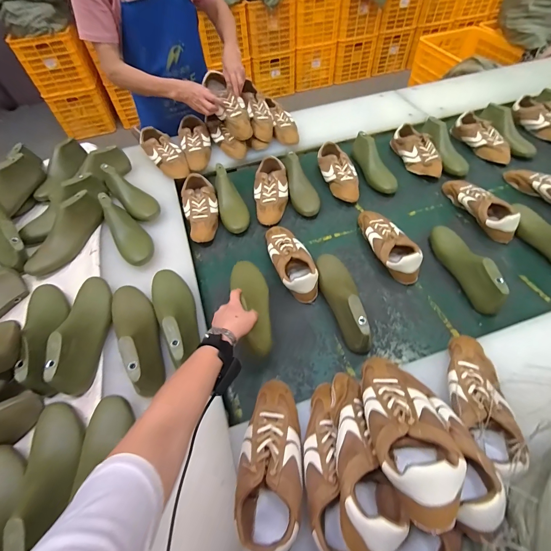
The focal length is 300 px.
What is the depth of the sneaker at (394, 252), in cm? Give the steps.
Edges: (362, 211), (416, 281)
Actual size across the view ≈ 24.6 cm
Size in the image = sqrt((416 - 362)^2 + (281 - 211)^2) = 88 px
Depth = focal length * actual size / size in the image = 300 * 24.6 / 88 = 83.9 cm
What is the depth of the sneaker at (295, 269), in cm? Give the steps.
Edges: (274, 226), (312, 301)
Actual size across the view ≈ 23.1 cm
Size in the image = sqrt((312 - 274)^2 + (301 - 226)^2) = 84 px
Depth = focal length * actual size / size in the image = 300 * 23.1 / 84 = 82.5 cm
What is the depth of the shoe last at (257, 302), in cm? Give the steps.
Edges: (239, 261), (268, 354)
Actual size across the view ≈ 21.8 cm
Size in the image = sqrt((268 - 239)^2 + (354 - 261)^2) = 97 px
Depth = focal length * actual size / size in the image = 300 * 21.8 / 97 = 67.4 cm
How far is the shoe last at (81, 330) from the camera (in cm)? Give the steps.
Edges: (94, 277), (62, 393)
Actual size across the view ≈ 26.2 cm
Size in the image = sqrt((94 - 62)^2 + (393 - 277)^2) = 120 px
Depth = focal length * actual size / size in the image = 300 * 26.2 / 120 = 65.5 cm
